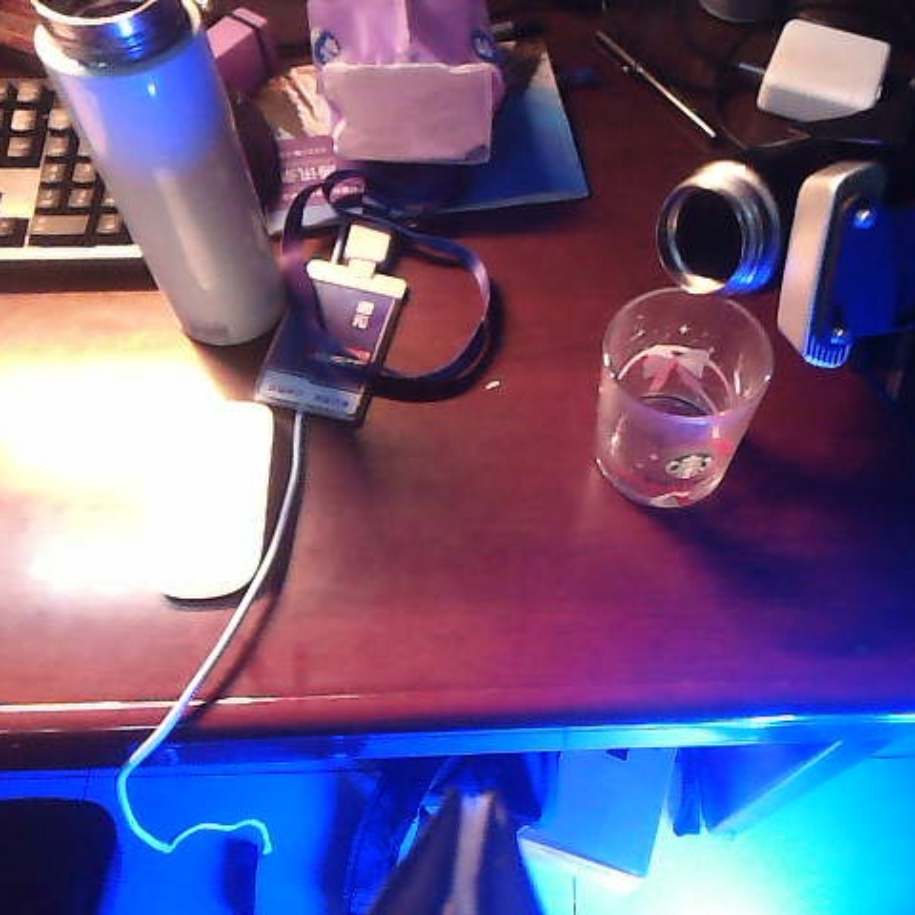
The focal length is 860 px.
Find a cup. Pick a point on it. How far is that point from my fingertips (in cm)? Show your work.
Where the fingertips would meet: at (473, 806), depth ≈ 9.5 cm
Cup: at (687, 361), depth ≈ 44.2 cm
Forward = object depth − fingertip depth = 44.2 − 9.5 = 34.7 cm
Right of the fingertips ≈ 7.6 cm
Down from the fingertips ≈ -8.8 cm
Total distance = √(forward² + right² + down²) = √(34.7² + 7.6² + (-8.8)²) = 36.6 cm
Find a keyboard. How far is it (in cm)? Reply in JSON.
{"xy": [18, 191], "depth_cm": 52.4}
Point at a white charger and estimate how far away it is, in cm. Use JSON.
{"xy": [828, 71], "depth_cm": 60.8}
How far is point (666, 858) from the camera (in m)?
1.116
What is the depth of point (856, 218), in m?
0.322
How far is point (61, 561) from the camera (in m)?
0.435
